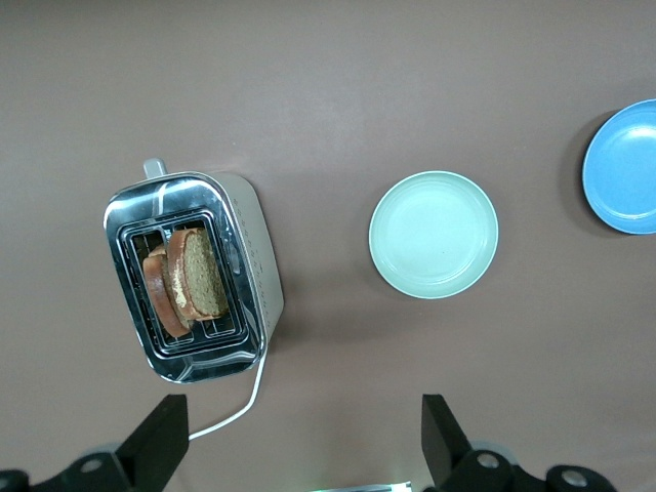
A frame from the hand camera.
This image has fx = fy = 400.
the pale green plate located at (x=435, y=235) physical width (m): 0.201
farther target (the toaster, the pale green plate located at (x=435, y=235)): pale green plate
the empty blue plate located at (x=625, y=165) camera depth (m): 0.601
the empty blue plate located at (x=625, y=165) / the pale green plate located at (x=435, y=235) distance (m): 0.307
